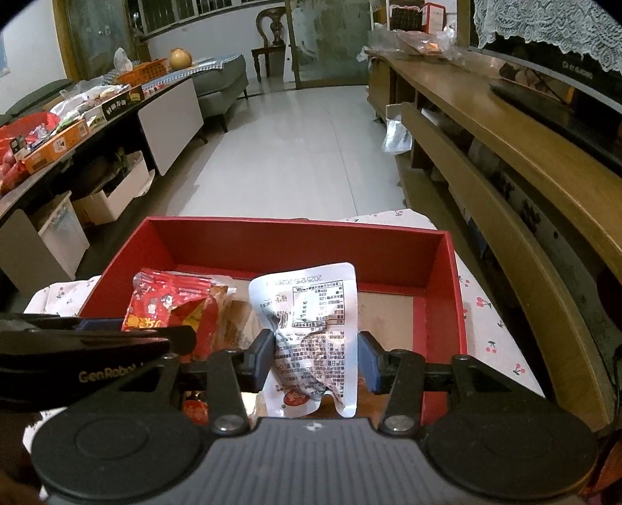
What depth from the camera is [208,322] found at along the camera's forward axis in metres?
0.204

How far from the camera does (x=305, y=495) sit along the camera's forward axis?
3.7 centimetres

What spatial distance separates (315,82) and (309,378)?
251.3 cm

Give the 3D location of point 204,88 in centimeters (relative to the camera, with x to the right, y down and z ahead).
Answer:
(-55.8, -93.1, 119.0)

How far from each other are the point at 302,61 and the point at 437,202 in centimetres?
220.7

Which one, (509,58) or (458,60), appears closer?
(509,58)

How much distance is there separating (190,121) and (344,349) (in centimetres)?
136.6

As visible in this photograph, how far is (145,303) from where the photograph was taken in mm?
183

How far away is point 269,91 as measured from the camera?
212.3 cm

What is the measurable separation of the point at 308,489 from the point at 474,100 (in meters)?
0.493

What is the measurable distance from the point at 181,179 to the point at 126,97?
1.575 ft

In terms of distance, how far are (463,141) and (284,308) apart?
16.43 inches

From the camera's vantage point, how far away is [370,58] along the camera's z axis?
1071 mm

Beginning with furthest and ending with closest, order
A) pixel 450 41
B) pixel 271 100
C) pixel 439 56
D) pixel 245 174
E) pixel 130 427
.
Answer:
pixel 271 100, pixel 245 174, pixel 439 56, pixel 450 41, pixel 130 427

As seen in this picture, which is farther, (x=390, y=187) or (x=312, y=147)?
(x=312, y=147)

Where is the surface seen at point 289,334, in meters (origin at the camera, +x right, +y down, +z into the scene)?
(-0.012, 0.032, 0.144)

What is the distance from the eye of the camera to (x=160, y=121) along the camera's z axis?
86.1cm

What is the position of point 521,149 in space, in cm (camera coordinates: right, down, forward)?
(20.5, -12.0, 21.3)

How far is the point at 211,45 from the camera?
2.540 meters

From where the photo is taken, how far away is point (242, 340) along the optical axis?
0.776 feet

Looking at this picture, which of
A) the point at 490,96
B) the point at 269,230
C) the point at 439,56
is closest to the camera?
the point at 269,230

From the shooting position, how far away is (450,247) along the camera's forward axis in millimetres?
195

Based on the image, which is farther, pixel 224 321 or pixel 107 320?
pixel 224 321
